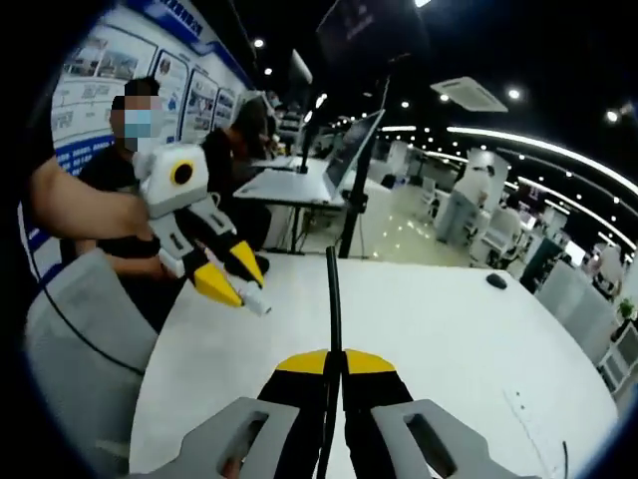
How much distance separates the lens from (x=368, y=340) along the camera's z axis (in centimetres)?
33.0

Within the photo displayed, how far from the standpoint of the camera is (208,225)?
198 millimetres

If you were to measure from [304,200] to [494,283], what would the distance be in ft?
2.373

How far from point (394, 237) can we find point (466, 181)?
1.517 metres

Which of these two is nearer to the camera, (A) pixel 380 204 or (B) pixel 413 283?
(B) pixel 413 283

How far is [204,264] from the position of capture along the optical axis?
0.166 m

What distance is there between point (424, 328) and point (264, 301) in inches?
13.41

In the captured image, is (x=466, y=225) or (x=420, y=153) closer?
(x=466, y=225)

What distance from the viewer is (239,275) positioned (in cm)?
18.9

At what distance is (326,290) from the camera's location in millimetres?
435

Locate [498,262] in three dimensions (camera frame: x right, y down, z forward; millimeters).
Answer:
(2697, 230, 2499)

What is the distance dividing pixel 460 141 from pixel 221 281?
6.479 metres

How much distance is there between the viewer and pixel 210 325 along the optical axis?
0.287 meters

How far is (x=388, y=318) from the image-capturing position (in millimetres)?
386

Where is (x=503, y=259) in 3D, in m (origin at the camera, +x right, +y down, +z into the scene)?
(2.745, 0.181, 2.423)

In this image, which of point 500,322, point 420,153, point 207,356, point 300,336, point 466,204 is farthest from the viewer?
point 420,153

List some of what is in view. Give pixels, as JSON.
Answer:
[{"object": "desk", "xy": [300, 185]}]

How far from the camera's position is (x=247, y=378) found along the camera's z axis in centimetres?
22.6
